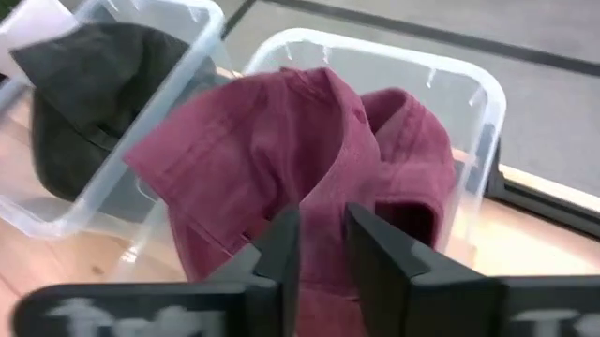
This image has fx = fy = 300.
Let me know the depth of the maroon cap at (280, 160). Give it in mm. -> Roughly 184 mm from the viewpoint.
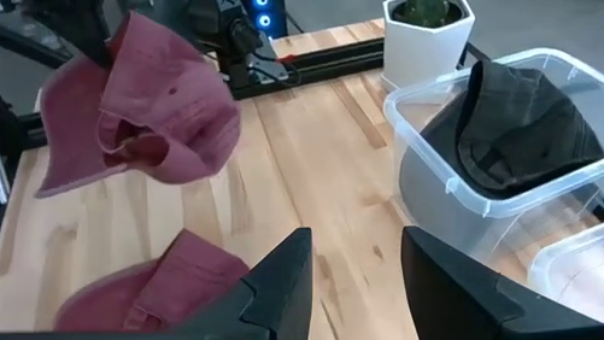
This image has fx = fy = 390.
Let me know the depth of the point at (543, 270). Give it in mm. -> Roughly 270 mm from the viewpoint.
